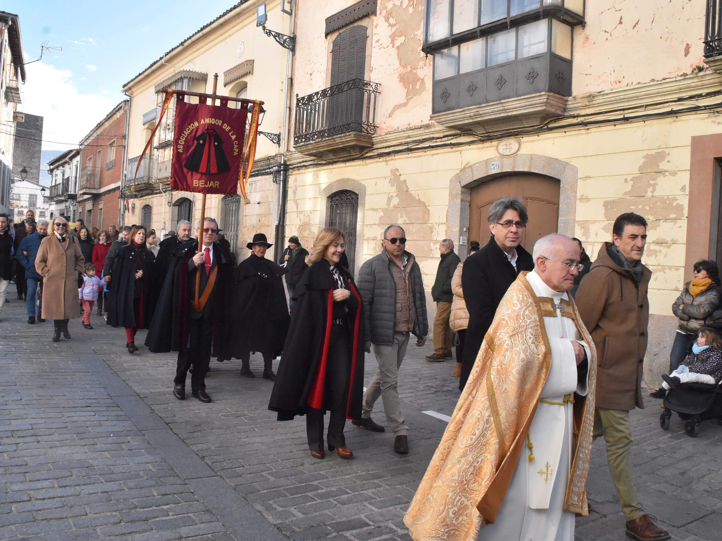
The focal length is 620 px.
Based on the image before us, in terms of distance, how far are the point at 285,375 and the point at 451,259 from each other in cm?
530

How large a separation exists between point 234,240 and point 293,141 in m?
4.65

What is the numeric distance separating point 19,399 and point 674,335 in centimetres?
734

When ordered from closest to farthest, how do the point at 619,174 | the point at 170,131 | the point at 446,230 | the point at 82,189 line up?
1. the point at 619,174
2. the point at 446,230
3. the point at 170,131
4. the point at 82,189

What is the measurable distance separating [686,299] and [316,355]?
455cm

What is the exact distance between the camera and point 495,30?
971cm

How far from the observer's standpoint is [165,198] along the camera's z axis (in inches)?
916

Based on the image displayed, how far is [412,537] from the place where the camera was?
2927mm

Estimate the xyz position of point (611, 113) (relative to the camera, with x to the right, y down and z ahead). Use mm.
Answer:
(3499, -2192, 8635)

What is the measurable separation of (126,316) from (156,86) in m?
17.3

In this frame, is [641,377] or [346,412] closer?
[641,377]

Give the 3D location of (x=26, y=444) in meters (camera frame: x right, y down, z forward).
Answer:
(-2.43, 1.27, 4.48)

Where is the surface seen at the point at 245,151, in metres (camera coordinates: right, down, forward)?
(-1.47, -1.52, 7.87)

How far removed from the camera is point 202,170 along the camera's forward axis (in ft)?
23.1

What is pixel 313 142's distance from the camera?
1358cm

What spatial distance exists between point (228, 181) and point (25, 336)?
4406 millimetres

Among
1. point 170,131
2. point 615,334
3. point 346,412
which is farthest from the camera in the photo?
point 170,131

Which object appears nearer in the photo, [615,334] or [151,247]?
[615,334]

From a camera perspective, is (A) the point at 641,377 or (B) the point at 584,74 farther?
(B) the point at 584,74

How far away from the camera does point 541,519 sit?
8.75ft

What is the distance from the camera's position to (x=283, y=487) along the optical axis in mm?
4037

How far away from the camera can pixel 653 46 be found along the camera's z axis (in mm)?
8200

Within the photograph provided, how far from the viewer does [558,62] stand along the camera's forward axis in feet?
29.7
